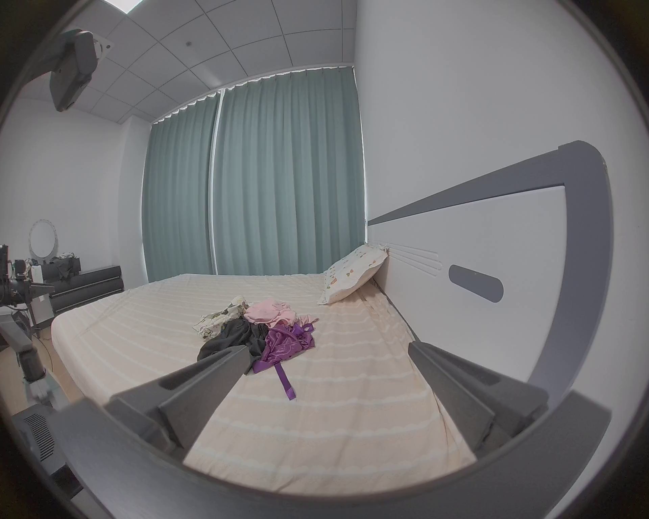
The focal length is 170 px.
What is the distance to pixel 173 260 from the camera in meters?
2.039

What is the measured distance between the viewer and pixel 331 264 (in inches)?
75.14

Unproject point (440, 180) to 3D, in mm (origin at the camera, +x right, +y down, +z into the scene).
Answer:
(292, -198, 362)

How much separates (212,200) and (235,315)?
188.4 cm

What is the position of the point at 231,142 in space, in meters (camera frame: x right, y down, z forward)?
(-1.126, -1.434, 1.735)

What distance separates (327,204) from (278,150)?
837 mm

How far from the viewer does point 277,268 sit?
75.74 inches

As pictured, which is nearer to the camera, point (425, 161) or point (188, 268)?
point (425, 161)

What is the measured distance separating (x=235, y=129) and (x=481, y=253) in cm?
256.0

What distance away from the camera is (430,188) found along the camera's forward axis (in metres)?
0.422

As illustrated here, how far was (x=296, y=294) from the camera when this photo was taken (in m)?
1.065

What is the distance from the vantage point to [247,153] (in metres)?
1.746

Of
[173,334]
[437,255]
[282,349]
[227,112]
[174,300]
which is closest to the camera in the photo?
[437,255]

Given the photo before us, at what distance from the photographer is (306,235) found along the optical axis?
72.75 inches

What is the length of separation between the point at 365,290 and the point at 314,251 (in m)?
0.966

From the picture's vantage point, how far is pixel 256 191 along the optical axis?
180.7cm

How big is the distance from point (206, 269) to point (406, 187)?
7.608 feet

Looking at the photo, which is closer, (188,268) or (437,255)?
(437,255)

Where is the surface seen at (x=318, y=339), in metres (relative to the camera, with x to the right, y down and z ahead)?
(-0.019, 0.274, 0.579)

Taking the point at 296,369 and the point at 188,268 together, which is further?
the point at 188,268

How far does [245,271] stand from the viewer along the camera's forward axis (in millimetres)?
1964

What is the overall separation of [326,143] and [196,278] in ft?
6.304

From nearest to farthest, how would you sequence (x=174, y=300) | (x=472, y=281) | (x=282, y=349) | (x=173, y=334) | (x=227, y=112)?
(x=472, y=281)
(x=282, y=349)
(x=173, y=334)
(x=174, y=300)
(x=227, y=112)
